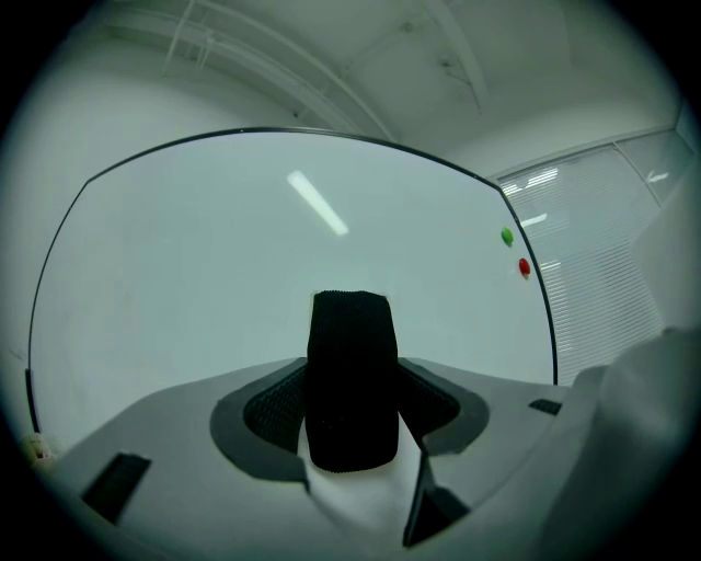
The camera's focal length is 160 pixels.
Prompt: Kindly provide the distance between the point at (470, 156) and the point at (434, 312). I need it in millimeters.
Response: 1721mm

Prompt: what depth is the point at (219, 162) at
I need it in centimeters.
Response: 15.6cm

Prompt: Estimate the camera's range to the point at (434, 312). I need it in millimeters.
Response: 142mm

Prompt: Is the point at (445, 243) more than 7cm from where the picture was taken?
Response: yes

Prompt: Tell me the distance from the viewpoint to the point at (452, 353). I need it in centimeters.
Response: 13.2cm

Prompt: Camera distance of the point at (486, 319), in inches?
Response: 6.1in

